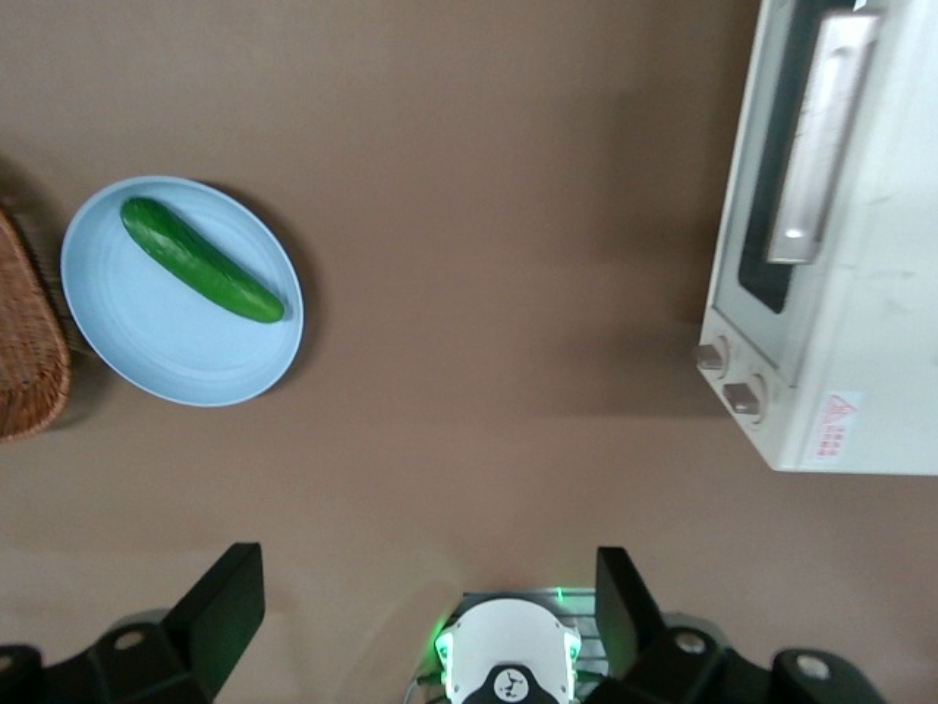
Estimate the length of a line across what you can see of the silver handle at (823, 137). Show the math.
Actual span ~ 2.7 cm
Edge pixels: (795, 131), (844, 143)
Apparent span = sqrt((844 - 795)**2 + (143 - 131)**2) = 50 px
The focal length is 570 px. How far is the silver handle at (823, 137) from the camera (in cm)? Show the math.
Distance = focal length * actual span / apparent span = 570 * 2.7 / 50 = 30.8 cm
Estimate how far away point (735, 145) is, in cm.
49.2
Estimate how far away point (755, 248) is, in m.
0.431
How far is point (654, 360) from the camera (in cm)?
57.6
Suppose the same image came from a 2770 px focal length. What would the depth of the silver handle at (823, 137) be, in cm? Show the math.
Distance = focal length * actual span / apparent span = 2770 * 2.7 / 50 = 149.6 cm
